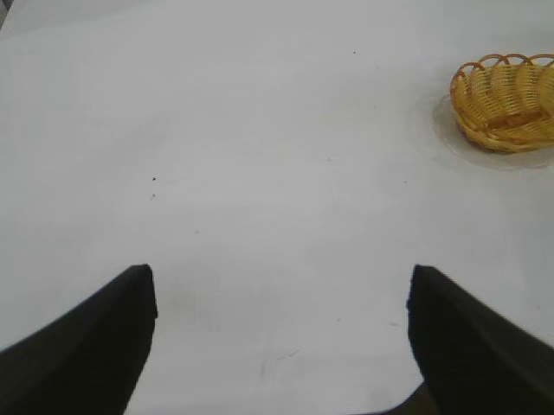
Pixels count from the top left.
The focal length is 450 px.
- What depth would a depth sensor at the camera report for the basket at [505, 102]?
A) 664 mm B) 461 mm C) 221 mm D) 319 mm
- B
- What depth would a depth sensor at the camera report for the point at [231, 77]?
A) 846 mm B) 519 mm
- B
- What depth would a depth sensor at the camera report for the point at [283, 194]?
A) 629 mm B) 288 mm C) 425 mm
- C
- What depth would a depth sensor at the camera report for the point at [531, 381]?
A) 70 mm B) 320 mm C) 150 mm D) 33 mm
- A
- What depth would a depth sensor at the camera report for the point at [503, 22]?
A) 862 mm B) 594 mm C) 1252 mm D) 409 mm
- B
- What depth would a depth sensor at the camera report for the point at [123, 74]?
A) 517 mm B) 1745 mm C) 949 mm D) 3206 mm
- A
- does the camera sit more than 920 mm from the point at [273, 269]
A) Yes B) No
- B
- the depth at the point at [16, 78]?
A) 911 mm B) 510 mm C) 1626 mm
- B
